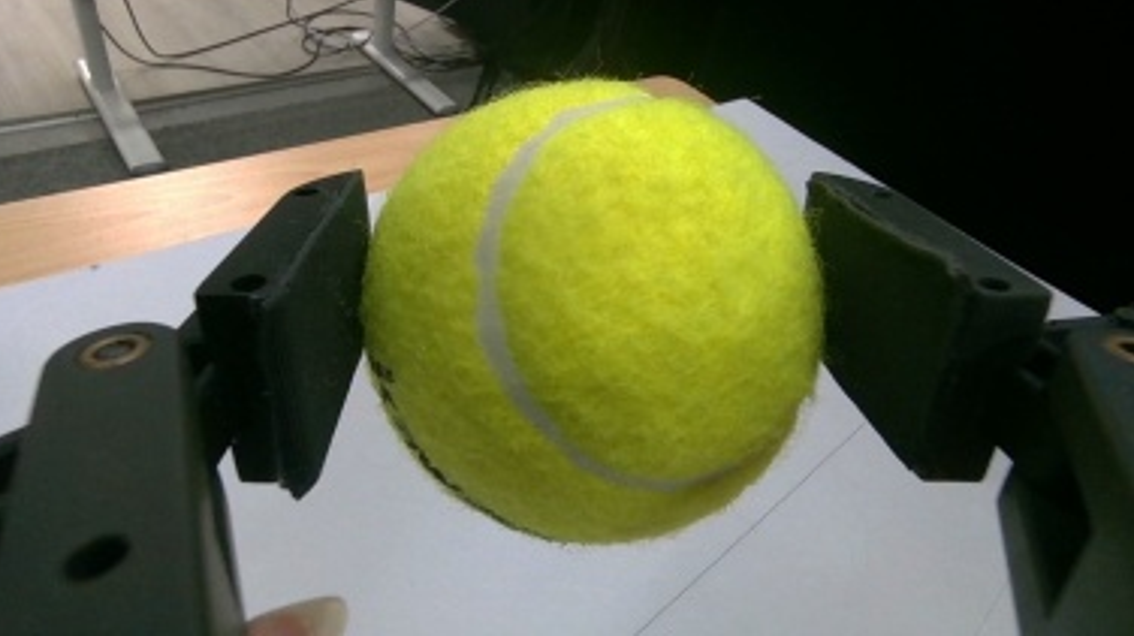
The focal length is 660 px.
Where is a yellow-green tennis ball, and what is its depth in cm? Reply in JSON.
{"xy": [592, 305], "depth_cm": 7.9}
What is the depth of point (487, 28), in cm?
210.0
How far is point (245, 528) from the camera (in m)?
0.259
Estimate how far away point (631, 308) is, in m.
0.079
